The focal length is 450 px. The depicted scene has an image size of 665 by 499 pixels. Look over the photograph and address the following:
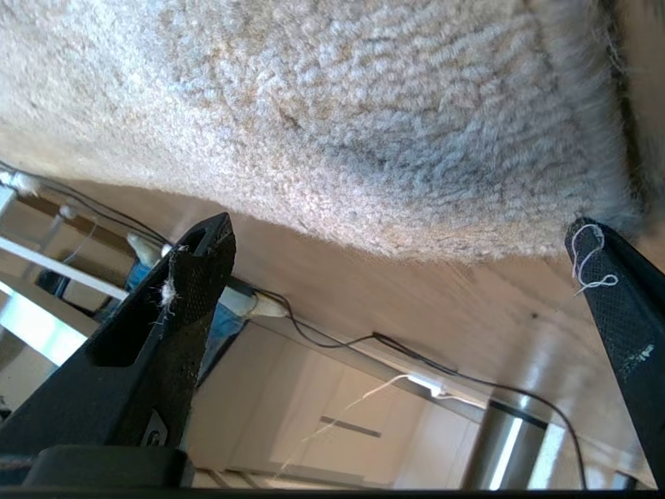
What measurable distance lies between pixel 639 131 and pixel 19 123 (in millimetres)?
502

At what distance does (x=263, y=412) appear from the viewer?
2.831 metres

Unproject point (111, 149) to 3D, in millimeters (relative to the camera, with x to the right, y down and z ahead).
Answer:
(-168, -76, 353)

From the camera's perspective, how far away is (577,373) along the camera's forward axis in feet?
1.311

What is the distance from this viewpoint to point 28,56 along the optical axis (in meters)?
0.230

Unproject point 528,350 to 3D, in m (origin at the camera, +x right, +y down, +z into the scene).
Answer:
(0.178, 0.092, 0.395)

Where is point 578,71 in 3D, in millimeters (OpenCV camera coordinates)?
(47, -34, 82)

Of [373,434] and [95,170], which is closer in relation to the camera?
[95,170]

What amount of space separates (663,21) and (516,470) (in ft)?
4.649

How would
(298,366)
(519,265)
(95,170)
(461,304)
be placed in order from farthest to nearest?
(298,366)
(95,170)
(461,304)
(519,265)

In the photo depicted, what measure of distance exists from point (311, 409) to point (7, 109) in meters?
2.959

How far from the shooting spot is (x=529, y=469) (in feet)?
3.987

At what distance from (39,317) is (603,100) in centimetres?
179.1

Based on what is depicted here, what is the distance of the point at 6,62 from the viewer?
25.9 centimetres

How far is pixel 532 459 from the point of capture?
121.6 cm

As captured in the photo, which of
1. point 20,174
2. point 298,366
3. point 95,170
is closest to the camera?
point 95,170

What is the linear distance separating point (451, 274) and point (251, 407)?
2.729 meters

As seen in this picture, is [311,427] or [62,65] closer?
[62,65]

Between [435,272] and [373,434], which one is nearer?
[435,272]

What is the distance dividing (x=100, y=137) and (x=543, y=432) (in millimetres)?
1305

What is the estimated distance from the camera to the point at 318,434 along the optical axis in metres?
3.149

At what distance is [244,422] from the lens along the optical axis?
108.02 inches

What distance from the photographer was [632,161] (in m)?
0.103
